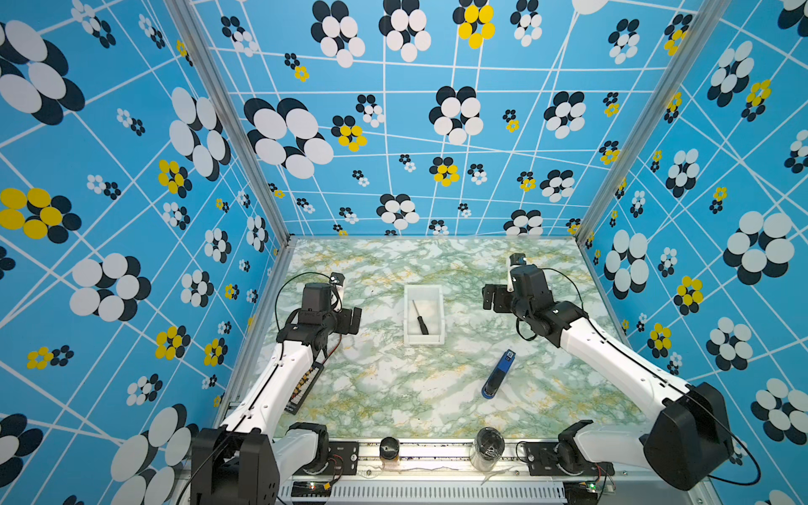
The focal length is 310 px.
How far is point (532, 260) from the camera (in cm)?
115.4
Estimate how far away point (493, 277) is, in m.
1.103
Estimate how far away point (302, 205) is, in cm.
115.4
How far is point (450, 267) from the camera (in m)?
1.132
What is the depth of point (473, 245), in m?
1.210
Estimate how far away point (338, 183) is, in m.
1.089
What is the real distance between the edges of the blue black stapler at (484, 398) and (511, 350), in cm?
15.4
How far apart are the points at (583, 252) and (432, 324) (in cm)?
71.2
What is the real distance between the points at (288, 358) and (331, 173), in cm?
70.3
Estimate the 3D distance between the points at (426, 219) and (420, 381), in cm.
61.2
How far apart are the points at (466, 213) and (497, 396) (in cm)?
65.3
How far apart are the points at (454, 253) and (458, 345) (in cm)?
37.1
